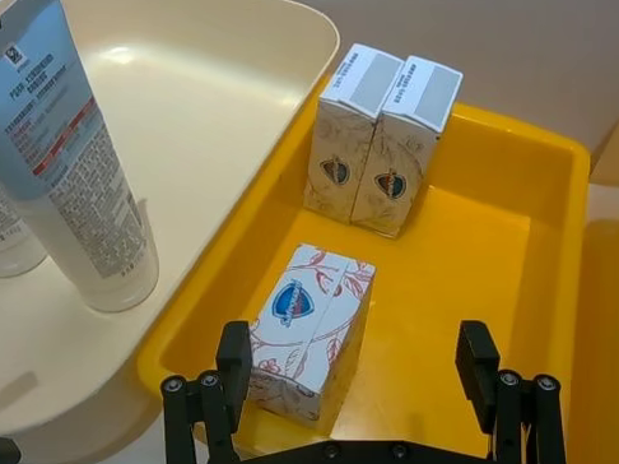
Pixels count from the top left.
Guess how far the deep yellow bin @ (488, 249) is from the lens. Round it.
Looks like 35 cm.
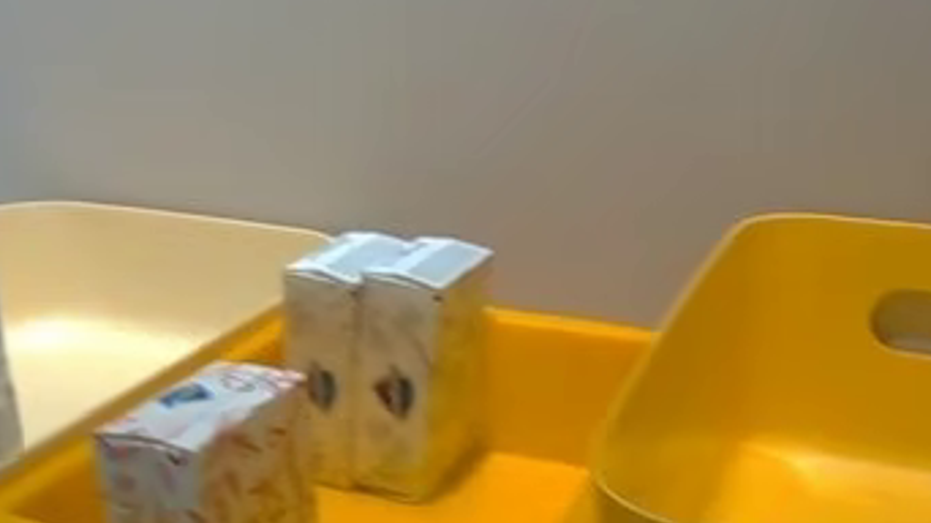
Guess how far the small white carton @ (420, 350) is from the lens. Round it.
Looks like 43 cm.
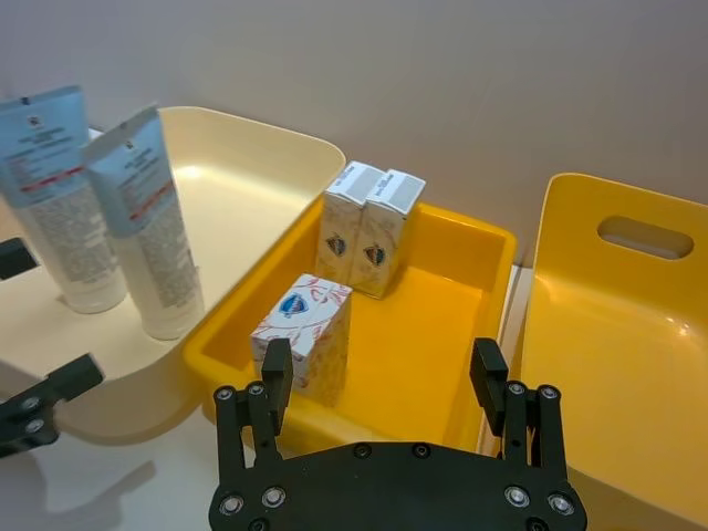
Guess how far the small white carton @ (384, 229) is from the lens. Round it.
Looks like 36 cm.
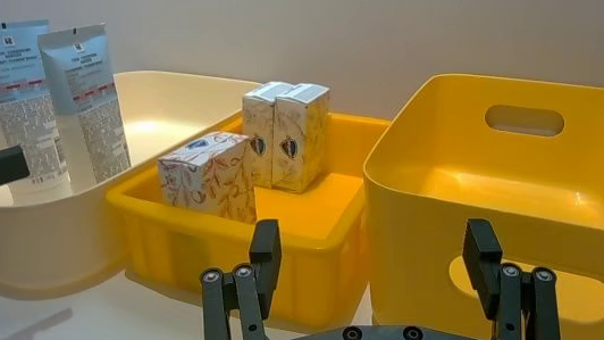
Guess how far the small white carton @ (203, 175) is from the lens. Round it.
Looks like 29 cm.
